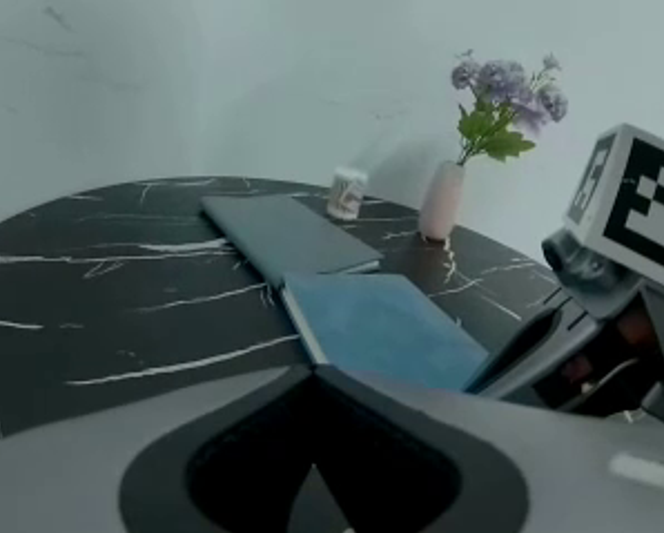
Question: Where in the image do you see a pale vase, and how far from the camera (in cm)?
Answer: (444, 195), 50.5 cm

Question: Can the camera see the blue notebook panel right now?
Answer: yes

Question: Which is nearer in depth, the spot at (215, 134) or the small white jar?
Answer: small white jar

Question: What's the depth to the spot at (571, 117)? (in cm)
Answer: 56.3

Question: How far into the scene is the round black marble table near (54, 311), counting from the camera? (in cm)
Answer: 21.5

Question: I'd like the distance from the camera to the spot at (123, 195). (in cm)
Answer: 42.7

